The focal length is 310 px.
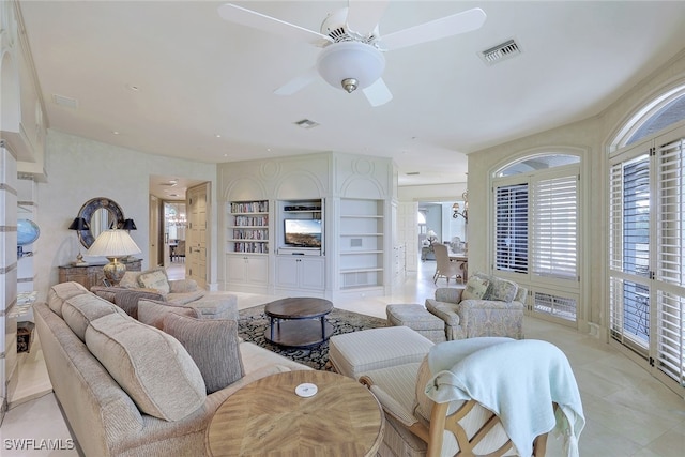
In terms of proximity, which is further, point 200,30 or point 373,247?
point 373,247

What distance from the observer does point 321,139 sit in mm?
5105

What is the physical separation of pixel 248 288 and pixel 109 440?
5.68 metres

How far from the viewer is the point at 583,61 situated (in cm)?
266

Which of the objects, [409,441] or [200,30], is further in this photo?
[200,30]

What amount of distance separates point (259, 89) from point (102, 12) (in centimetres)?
136

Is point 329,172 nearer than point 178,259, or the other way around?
point 329,172

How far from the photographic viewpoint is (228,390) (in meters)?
1.58

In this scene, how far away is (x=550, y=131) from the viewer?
175 inches

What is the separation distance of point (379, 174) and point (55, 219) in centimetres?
555

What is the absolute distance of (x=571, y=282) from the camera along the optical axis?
4.27 metres

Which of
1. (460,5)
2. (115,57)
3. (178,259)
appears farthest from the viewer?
(178,259)

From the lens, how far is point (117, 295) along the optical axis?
92.0 inches

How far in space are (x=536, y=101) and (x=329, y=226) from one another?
3788 mm

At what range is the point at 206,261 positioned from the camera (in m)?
7.09

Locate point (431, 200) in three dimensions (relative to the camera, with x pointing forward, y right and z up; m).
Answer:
(9.70, 2.84, 0.88)

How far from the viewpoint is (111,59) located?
2646mm

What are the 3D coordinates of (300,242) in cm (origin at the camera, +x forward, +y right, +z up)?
(632, -88, -29)

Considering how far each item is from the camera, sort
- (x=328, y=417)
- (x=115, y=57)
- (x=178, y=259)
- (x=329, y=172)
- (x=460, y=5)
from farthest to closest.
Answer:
1. (x=178, y=259)
2. (x=329, y=172)
3. (x=115, y=57)
4. (x=460, y=5)
5. (x=328, y=417)

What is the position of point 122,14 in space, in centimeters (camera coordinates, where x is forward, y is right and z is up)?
(211, -152, 148)

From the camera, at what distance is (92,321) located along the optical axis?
1.58 m

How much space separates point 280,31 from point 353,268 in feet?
16.6

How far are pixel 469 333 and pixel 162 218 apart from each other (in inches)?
393
